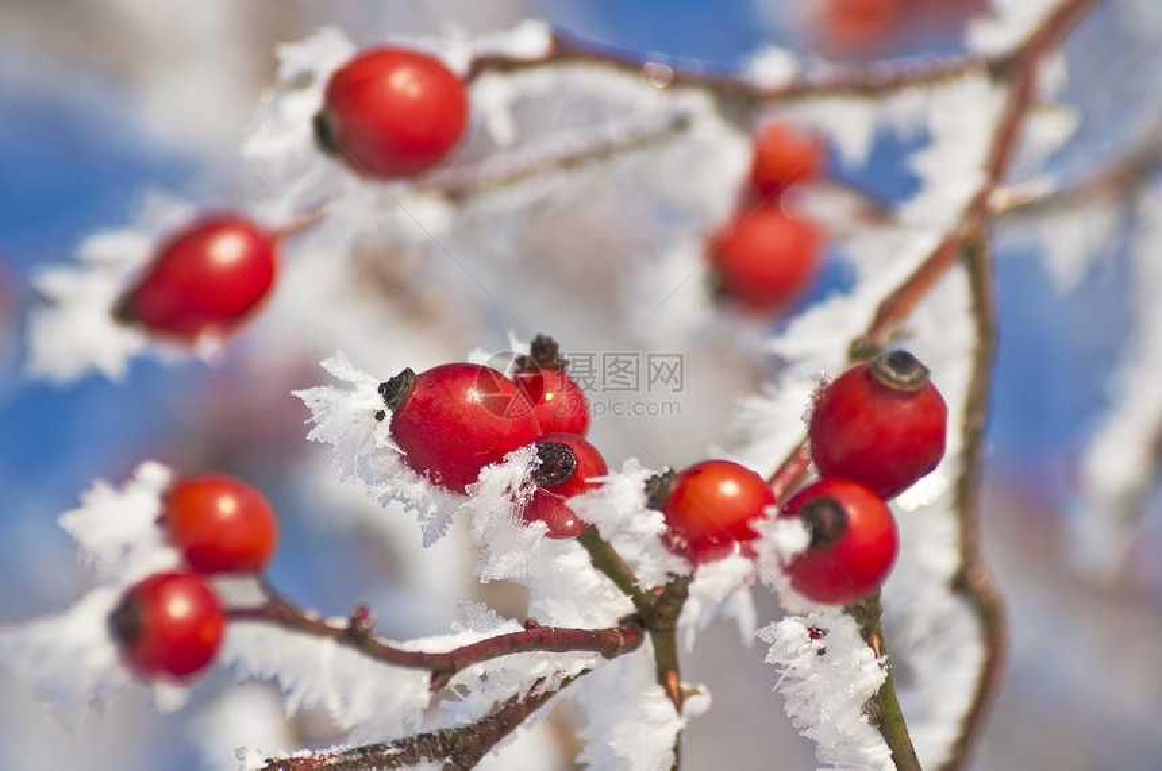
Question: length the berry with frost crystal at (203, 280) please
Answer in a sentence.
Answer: At full length, the berry with frost crystal at (203, 280) measures close to 1.7 centimeters.

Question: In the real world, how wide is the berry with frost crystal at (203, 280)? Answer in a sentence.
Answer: Measured across, the berry with frost crystal at (203, 280) comes to 1.1 centimeters.

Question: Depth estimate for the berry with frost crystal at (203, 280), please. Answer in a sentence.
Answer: The z-distance from the camera to the berry with frost crystal at (203, 280) is 11.4 centimeters.

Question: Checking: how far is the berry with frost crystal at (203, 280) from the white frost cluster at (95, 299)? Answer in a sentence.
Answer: In the real scene, the berry with frost crystal at (203, 280) and the white frost cluster at (95, 299) are separated by 1.1 centimeters, point to point.

